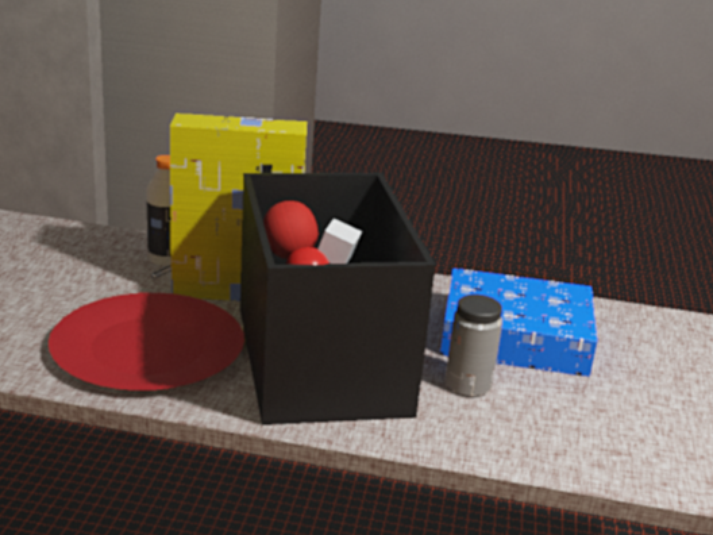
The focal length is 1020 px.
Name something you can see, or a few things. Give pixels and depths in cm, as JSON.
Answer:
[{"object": "jar", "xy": [474, 345], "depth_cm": 132.0}, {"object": "cube", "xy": [339, 242], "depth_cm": 136.3}, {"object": "plate", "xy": [146, 341], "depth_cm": 141.9}, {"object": "box", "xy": [534, 320], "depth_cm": 144.3}]

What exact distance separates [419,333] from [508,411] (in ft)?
0.611

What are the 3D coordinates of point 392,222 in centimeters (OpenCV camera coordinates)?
(4.8, -6.1, 138.1)

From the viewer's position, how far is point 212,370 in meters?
1.341

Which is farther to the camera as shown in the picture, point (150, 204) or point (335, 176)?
point (150, 204)

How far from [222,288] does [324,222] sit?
19.5cm

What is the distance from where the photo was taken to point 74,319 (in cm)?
143.6

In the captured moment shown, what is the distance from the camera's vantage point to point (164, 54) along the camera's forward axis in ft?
9.079

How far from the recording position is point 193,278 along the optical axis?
1532 millimetres

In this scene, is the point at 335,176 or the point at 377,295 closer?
the point at 377,295

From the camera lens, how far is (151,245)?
1634 millimetres

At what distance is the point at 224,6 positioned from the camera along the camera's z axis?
8.793 ft

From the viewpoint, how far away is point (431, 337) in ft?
4.917

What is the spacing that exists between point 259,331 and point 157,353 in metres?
0.202

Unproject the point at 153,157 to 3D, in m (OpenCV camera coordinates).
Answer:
(-0.581, -0.314, 2.904)

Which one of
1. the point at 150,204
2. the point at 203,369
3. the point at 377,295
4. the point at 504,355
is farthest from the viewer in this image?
the point at 150,204

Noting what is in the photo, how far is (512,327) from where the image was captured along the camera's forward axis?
142.0 centimetres

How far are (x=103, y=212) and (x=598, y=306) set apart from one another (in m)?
1.404
